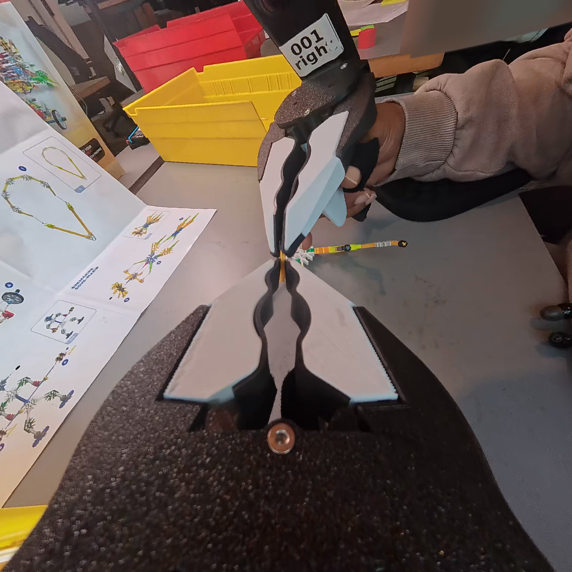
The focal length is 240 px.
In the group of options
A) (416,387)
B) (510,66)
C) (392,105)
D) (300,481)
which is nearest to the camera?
(300,481)

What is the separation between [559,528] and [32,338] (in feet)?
1.569

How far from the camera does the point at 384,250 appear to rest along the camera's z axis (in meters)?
0.263

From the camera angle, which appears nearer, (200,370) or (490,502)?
(490,502)

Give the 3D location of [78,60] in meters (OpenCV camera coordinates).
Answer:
(-2.210, -2.411, 2.560)

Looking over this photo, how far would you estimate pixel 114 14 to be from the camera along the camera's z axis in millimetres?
2083

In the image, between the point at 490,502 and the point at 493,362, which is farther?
the point at 493,362

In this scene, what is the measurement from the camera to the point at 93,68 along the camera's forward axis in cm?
263.9

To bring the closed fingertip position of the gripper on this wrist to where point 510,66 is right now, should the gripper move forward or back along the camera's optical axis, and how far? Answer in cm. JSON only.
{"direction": "forward", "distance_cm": 8.2}

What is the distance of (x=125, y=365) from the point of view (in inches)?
9.44

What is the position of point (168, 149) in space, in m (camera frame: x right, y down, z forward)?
(-0.235, -0.272, 0.479)

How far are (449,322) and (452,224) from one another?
126mm

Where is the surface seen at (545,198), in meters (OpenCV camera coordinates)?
(0.292, -0.098, 0.271)

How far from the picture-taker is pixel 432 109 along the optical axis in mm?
219

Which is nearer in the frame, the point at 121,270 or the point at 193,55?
the point at 121,270

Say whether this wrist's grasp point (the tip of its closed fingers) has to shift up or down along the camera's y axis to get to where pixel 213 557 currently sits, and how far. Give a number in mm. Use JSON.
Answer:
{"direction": "down", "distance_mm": 57}

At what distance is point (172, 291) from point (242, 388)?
0.833ft

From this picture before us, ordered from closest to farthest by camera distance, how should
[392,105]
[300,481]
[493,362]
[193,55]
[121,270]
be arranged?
[300,481]
[493,362]
[392,105]
[121,270]
[193,55]

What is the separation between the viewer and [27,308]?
0.983ft

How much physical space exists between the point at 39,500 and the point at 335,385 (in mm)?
269

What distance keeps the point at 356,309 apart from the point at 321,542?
7.0 cm

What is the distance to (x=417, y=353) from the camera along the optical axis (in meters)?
0.194

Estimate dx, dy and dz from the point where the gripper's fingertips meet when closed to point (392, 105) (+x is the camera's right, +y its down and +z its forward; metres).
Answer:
(0.093, -0.143, 0.056)

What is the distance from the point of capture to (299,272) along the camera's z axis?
0.389ft

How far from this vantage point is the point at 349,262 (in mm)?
263

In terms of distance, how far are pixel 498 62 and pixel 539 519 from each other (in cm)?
34.3

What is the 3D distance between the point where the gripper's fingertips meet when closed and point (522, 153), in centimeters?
28.5
